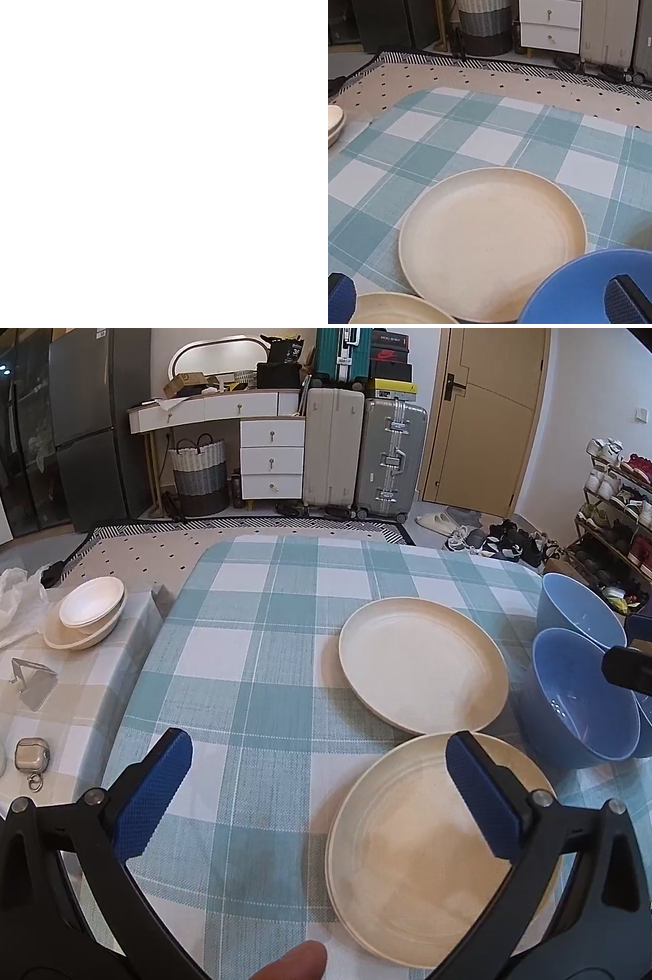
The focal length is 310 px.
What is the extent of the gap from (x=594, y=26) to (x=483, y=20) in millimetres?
758

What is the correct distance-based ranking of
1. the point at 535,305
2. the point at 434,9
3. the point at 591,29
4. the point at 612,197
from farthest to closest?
the point at 434,9
the point at 591,29
the point at 612,197
the point at 535,305

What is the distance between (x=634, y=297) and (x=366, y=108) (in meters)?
1.86

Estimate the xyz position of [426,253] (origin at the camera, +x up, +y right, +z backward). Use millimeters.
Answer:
(-112, -78, -360)

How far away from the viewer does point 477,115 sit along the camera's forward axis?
608 mm

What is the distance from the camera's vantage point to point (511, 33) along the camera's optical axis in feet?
7.04

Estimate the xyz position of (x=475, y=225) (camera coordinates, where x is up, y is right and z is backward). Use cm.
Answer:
(-8.3, -1.9, -39.9)

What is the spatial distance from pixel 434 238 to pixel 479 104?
339 mm

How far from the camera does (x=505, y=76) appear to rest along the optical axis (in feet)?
6.17

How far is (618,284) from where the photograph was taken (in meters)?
0.10

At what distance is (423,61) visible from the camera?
2167 millimetres

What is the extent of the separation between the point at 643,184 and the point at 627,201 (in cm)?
5.1

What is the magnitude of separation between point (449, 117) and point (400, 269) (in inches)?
13.23

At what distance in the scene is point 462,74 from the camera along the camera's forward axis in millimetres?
1947

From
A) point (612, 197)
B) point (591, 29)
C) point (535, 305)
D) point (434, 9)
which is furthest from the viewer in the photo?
point (434, 9)

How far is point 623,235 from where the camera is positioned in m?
0.37

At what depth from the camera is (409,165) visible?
512 mm

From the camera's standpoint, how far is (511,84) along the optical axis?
1795 millimetres

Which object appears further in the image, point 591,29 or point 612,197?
point 591,29

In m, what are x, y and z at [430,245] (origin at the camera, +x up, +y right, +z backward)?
(-0.105, -0.074, -0.373)

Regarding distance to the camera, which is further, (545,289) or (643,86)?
(643,86)

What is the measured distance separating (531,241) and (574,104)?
1.35m

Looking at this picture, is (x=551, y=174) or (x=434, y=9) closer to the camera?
(x=551, y=174)
